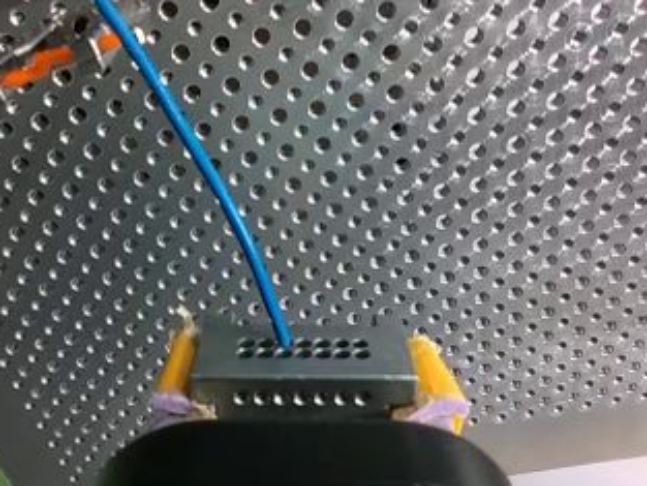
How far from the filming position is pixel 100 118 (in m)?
0.317

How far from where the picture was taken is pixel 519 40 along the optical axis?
0.310m

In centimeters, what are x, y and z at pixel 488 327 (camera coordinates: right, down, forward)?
(10.6, 5.5, 40.5)

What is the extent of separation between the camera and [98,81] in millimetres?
307

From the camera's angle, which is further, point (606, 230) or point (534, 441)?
point (534, 441)

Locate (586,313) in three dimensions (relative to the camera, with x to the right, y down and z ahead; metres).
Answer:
(0.166, 0.045, 0.402)

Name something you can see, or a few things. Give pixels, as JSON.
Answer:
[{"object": "connector", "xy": [300, 373]}]

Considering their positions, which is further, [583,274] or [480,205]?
[583,274]

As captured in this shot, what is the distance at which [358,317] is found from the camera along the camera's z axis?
39.9 centimetres

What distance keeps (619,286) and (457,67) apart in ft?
0.588

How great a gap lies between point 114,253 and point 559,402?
31.8cm

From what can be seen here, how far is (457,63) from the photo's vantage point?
0.317m

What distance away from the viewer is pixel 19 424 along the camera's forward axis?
42.9 cm

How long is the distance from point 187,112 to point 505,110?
0.537ft

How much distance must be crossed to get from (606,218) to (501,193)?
6.4 centimetres

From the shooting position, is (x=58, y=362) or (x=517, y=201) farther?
(x=58, y=362)

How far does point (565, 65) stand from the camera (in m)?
0.318

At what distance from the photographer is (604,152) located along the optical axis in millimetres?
344
